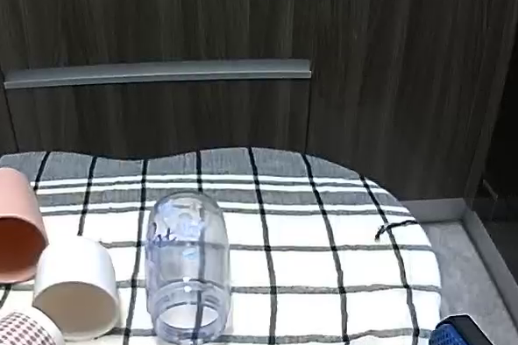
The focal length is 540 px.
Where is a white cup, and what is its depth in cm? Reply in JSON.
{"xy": [76, 284], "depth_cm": 38.0}
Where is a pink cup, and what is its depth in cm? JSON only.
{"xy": [3, 188], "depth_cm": 47.5}
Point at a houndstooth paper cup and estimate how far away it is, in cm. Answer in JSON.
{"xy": [23, 342], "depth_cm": 34.6}
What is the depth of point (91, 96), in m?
1.01
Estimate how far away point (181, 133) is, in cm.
105.2
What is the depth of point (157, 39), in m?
0.95
